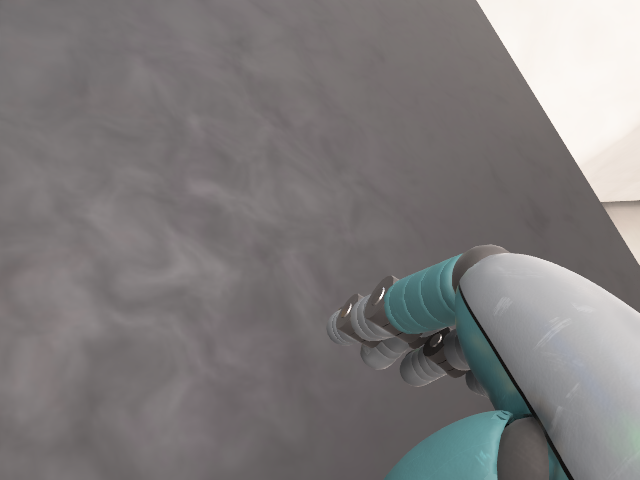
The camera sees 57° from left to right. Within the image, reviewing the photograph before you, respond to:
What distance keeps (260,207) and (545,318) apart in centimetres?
45.8

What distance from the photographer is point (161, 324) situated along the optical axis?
0.435 metres

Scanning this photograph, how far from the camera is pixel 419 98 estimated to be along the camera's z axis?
0.825m

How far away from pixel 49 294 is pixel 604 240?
823 millimetres

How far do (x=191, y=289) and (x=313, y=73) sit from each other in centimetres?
35.7

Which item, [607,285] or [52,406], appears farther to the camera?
[607,285]

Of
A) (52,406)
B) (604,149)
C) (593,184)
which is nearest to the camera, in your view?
(52,406)

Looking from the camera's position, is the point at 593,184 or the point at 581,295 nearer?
the point at 581,295

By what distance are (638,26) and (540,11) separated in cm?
41.2

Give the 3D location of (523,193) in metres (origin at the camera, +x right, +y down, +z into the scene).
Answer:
(0.296, -0.068, 0.854)

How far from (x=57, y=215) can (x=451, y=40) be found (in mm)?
761

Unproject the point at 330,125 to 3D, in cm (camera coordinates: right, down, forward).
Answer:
(1.2, -13.2, 67.6)

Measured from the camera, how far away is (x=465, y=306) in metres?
0.124

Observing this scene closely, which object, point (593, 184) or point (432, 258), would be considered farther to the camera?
point (593, 184)

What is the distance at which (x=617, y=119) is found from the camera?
221.6 centimetres

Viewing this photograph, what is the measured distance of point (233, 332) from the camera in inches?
18.33

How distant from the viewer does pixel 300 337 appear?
50.0cm

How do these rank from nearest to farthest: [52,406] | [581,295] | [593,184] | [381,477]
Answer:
[581,295]
[52,406]
[381,477]
[593,184]

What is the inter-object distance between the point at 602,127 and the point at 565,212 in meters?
1.586

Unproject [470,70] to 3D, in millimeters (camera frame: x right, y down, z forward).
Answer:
(248, -280, 968)

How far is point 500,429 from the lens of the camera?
9.5 cm

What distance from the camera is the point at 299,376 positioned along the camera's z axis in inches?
18.87

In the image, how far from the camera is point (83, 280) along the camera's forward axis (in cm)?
41.9
